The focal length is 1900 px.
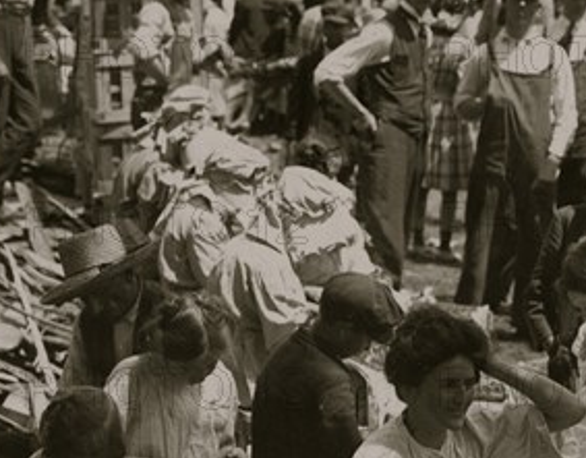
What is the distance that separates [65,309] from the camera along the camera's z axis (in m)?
10.7

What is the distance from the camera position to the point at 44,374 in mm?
9170

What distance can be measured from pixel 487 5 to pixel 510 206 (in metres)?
2.52

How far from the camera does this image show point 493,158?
11.1m

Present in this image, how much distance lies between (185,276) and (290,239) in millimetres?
527

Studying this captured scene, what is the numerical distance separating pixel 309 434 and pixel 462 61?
7.34 metres

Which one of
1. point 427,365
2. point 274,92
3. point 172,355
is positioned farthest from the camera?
point 274,92

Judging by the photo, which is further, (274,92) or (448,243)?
(274,92)

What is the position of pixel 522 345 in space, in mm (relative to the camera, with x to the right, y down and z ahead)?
(1306, 659, 10904)

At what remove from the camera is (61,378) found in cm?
843

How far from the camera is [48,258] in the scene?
1191cm

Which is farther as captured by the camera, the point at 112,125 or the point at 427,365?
the point at 112,125

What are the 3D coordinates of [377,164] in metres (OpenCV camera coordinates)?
(0.50, -0.38, 11.31)

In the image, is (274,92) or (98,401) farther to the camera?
(274,92)

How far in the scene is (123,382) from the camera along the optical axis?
6.77 m

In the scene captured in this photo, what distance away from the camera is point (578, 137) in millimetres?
10944

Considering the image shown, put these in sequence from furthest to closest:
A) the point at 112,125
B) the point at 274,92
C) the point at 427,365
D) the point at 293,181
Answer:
the point at 274,92, the point at 112,125, the point at 293,181, the point at 427,365

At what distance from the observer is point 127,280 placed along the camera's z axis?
25.1ft

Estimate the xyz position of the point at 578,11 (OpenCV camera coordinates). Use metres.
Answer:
(1.76, -1.34, 11.74)

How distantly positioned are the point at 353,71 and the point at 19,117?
2927mm

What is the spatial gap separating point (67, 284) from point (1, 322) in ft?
7.44

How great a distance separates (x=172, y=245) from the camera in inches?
333

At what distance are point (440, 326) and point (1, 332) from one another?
468 centimetres
